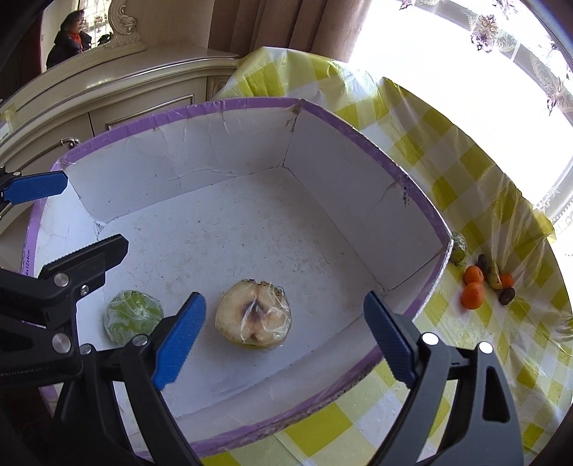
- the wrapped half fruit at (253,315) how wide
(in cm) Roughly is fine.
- Approximately 6 centimetres
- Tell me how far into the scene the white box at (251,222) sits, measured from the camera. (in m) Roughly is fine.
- Approximately 0.26 metres
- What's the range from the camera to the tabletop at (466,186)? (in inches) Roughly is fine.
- Approximately 13 inches
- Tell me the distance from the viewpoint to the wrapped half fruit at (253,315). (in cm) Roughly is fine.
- Approximately 17 centimetres
